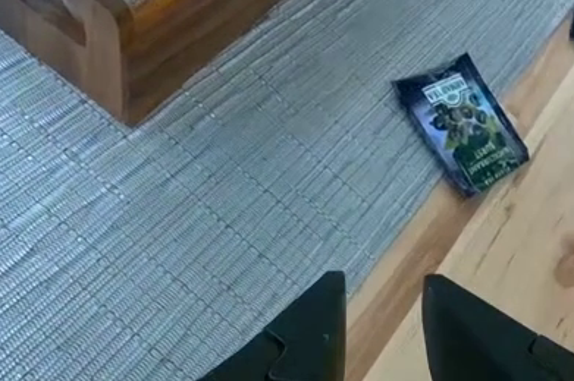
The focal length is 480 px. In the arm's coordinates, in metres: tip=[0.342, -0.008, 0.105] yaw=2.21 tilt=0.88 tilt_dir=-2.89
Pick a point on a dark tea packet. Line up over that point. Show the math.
Dark tea packet: at (445, 95)
Spot straight below the gripper: (273, 358)
Gap right in the image ≈ 0.086 m
Gap up in the image ≈ 0.149 m
Image right, in the arm's axes = (cos(yaw), sin(yaw)) = (cos(2.21), sin(2.21)) = (-0.597, 0.803)
Image up, in the arm's axes = (-sin(yaw), cos(yaw)) = (-0.803, -0.597)
Move = gap right × image right + gap up × image up = 0.086 × (-0.597, 0.803) + 0.149 × (-0.803, -0.597) = (-0.171, -0.020) m
Target = tip + move = (0.342, -0.008) + (-0.171, -0.020) = (0.171, -0.028) m
Length of the move = √((-0.171)² + (-0.020)²) = 0.172 m
Lined up before the move (within 0.02 m)? 0.172 ≥ 0.02, so no
